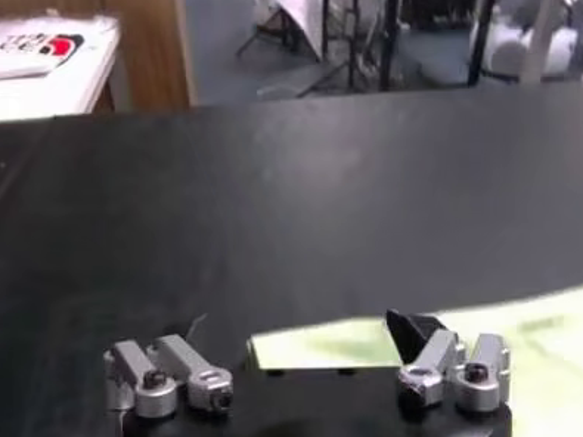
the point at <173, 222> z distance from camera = 40.3 cm
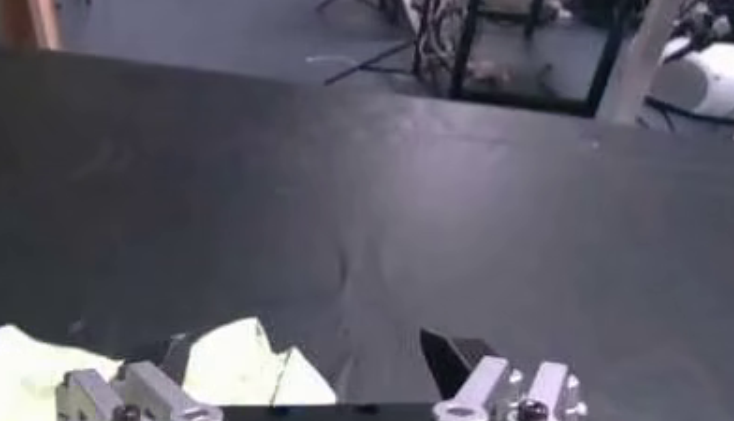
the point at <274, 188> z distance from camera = 41.8 cm
